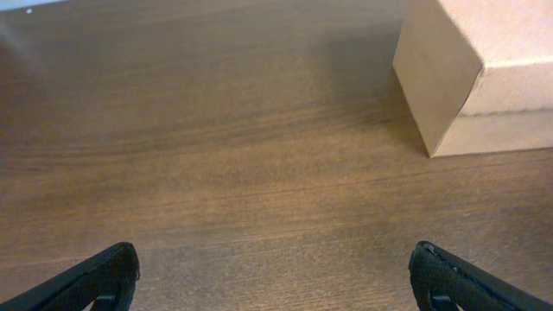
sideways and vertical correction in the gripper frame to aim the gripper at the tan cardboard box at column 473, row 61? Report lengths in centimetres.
Shift 12.4 cm right and 4.9 cm up.

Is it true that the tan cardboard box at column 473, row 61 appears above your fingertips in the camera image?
Yes.

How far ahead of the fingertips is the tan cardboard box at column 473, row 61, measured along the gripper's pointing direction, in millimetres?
Approx. 113 mm.

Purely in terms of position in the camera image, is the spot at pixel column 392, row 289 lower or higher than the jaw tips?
The spot at pixel column 392, row 289 is lower in the camera image.

